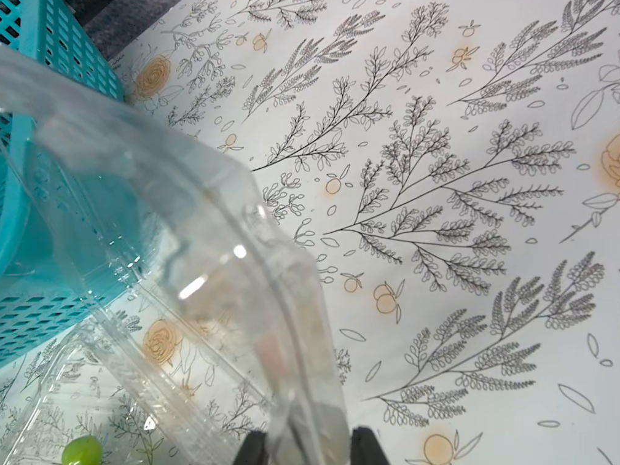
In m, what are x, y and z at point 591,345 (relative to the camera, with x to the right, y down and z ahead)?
(0.107, 0.040, 0.161)

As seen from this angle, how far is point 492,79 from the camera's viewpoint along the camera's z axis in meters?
0.212

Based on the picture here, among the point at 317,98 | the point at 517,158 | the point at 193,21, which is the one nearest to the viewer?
the point at 517,158

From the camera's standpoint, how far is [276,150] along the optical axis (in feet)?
0.852

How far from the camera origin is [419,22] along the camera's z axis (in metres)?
0.242

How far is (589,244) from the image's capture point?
17.1cm

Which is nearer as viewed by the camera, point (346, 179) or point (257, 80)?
point (346, 179)

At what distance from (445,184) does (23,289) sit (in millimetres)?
223

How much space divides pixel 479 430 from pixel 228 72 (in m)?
0.263

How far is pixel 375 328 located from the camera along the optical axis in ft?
0.653

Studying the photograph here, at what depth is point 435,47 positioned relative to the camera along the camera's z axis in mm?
232

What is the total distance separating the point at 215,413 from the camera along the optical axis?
0.222 m

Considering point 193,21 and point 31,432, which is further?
point 193,21

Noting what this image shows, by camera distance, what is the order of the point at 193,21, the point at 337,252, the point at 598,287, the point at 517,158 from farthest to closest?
the point at 193,21, the point at 337,252, the point at 517,158, the point at 598,287

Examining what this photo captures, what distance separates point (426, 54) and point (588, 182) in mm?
106

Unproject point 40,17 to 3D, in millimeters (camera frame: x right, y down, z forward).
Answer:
(-155, -115, 230)

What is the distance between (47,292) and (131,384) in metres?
0.071

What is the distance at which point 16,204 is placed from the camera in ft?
0.583

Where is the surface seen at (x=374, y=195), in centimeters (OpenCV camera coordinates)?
(3.4, -1.9, 22.0)

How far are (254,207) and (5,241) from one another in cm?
12.4

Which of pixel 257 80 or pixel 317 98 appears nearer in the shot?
pixel 317 98

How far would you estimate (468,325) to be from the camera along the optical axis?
18.2 centimetres

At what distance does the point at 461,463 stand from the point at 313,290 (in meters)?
0.096
